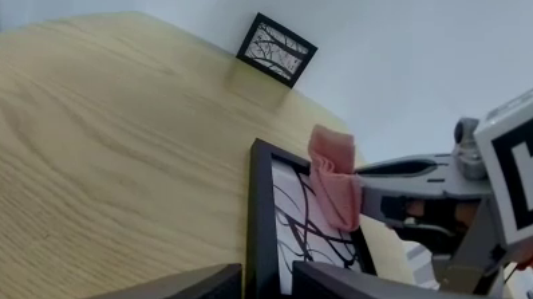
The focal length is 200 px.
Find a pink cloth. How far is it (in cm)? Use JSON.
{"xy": [335, 183], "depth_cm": 16.5}
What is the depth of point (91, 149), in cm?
11.1
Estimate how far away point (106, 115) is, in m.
0.136
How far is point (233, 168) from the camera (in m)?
0.169
